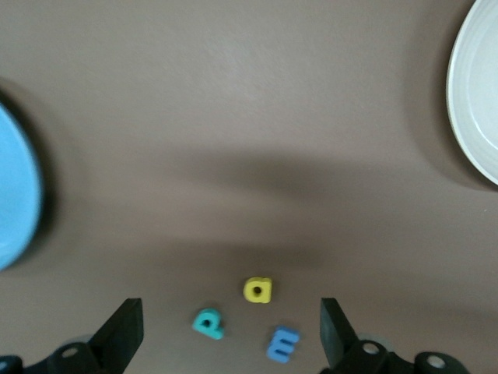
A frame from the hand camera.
the blue plate located at (19, 171) forward separation from the gripper tips along the gripper's pointing direction: 116 millimetres
the blue plate located at (19, 171) L/R of the fingertips: Left
